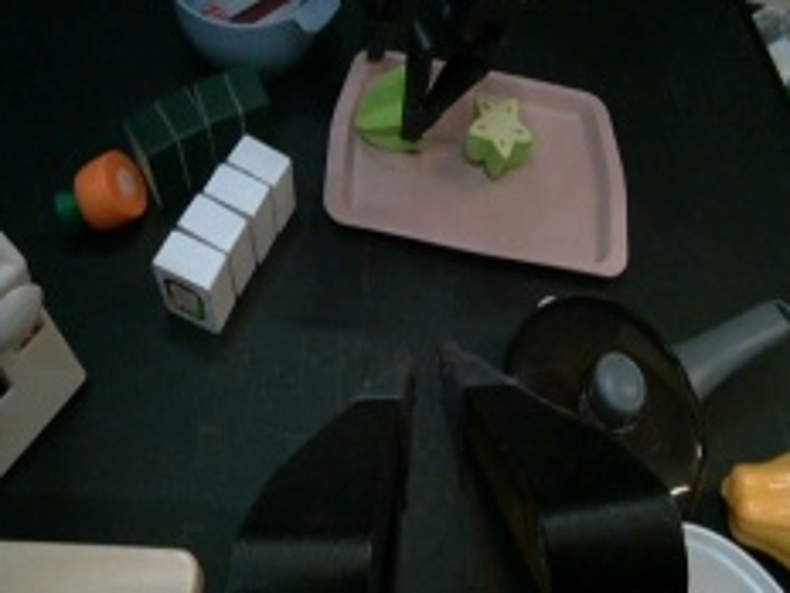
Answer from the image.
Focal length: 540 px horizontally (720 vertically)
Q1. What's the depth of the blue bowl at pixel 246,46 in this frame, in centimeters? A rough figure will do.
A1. 37 centimeters

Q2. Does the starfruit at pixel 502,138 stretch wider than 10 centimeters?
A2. No

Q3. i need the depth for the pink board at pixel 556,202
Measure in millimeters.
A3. 382 millimeters

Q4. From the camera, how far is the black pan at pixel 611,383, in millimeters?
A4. 253 millimeters

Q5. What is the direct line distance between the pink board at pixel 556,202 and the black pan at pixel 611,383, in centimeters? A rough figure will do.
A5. 15 centimeters

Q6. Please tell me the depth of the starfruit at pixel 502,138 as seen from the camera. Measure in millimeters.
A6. 363 millimeters

